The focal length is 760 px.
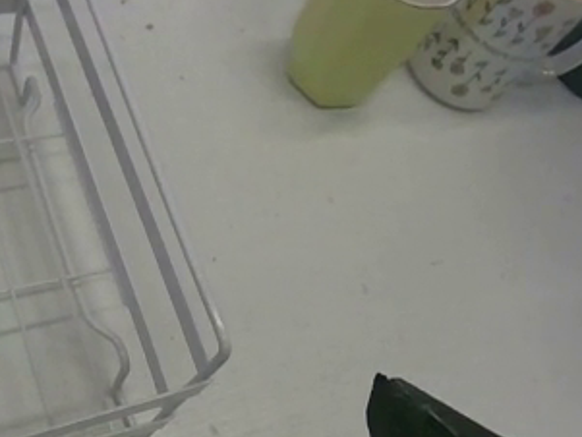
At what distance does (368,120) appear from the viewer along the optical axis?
571 millimetres

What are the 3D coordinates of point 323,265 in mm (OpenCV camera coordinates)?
(19, 31, 486)

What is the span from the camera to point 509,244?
22.22 inches

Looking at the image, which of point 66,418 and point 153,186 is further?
point 153,186

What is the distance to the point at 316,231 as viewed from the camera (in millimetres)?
498

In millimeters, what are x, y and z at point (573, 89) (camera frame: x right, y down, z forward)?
(234, -105, 688)

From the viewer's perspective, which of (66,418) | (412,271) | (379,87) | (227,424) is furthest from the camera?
(379,87)

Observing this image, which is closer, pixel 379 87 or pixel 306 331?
pixel 306 331

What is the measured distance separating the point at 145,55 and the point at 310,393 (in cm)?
25.3

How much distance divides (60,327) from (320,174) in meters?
0.213

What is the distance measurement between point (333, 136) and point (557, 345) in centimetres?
20.9

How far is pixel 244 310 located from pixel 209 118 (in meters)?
0.140

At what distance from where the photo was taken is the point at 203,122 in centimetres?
50.7

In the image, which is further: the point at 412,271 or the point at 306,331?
the point at 412,271

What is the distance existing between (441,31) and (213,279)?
26.2cm

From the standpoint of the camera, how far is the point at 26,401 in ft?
1.197

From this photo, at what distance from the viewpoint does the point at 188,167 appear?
1.585ft

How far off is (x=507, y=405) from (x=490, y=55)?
0.245 m

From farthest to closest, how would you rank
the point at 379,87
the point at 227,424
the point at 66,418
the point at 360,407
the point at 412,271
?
1. the point at 379,87
2. the point at 412,271
3. the point at 360,407
4. the point at 227,424
5. the point at 66,418

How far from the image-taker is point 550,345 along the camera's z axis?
530 millimetres

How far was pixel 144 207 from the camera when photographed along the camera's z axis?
13.39 inches

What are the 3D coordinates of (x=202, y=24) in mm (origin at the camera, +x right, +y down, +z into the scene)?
(-65, -138, 553)

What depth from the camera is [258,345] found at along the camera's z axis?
43.7 cm
